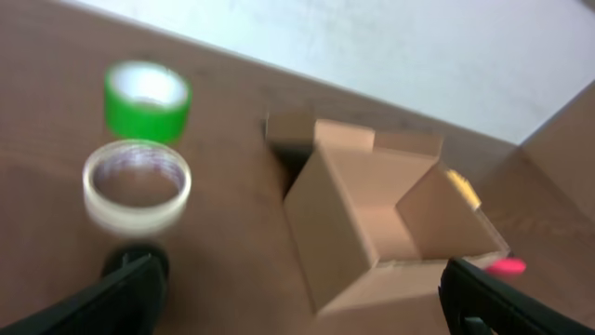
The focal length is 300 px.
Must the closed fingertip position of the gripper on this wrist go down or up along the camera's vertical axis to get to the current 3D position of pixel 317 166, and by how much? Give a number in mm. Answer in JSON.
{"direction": "up", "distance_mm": 36}

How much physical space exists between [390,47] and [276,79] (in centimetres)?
26.1

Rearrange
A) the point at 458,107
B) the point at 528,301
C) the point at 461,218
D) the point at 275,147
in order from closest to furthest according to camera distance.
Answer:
1. the point at 528,301
2. the point at 461,218
3. the point at 275,147
4. the point at 458,107

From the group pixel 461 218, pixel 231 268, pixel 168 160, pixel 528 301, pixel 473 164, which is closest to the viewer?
pixel 528 301

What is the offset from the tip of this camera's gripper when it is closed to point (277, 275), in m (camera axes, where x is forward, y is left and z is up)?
(0.201, 0.021, -0.072)

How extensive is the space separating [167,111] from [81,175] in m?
0.102

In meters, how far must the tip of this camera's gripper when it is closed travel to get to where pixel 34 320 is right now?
0.063

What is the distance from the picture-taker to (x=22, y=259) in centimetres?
22.0

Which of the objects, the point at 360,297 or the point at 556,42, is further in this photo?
the point at 556,42

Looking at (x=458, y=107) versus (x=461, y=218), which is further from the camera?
(x=458, y=107)

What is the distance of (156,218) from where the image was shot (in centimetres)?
26.7

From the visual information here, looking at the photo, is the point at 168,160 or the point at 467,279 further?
the point at 168,160

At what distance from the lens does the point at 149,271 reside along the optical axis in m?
0.088

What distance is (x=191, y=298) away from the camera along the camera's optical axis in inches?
9.79

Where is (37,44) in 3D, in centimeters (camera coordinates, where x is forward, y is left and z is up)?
(38.0, 33.3, 15.8)

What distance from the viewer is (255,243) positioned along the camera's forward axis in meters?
0.311

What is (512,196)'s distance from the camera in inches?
26.49

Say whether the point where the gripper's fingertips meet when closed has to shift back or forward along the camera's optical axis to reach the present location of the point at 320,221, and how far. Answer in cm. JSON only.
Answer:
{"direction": "forward", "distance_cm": 19.3}

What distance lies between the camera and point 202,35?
21.75 inches

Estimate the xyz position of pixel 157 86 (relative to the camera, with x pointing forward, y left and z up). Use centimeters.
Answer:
(36.4, 17.2, 10.0)

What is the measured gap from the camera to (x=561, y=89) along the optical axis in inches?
33.22

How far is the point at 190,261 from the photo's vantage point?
0.887 feet

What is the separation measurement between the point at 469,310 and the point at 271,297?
0.743 feet

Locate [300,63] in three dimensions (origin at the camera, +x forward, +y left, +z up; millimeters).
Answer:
(632, -3, 219)

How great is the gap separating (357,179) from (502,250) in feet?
0.557

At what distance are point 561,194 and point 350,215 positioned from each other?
2.954ft

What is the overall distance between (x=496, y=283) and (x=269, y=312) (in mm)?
231
